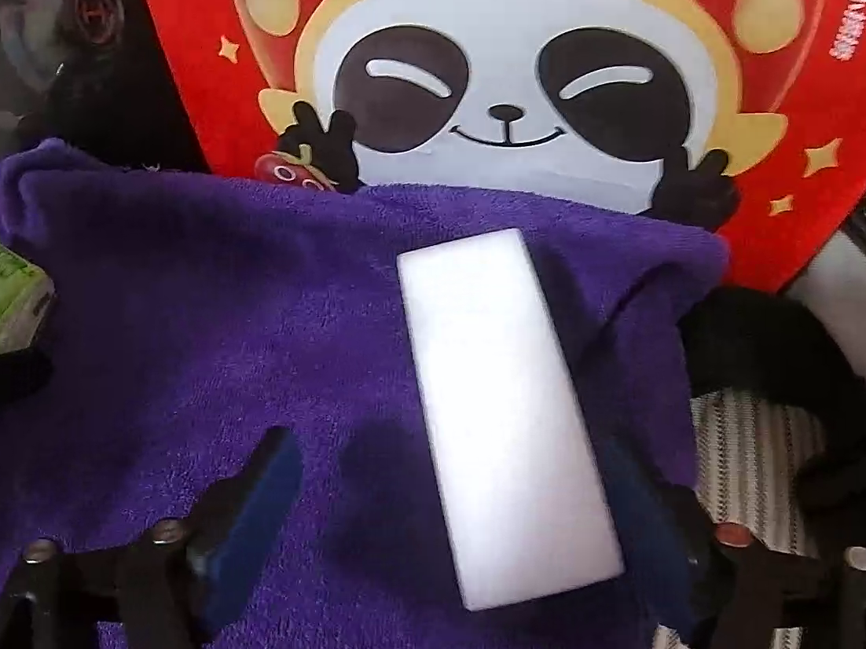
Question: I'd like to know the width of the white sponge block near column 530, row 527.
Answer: The white sponge block near column 530, row 527 is approximately 3.0 cm in width.

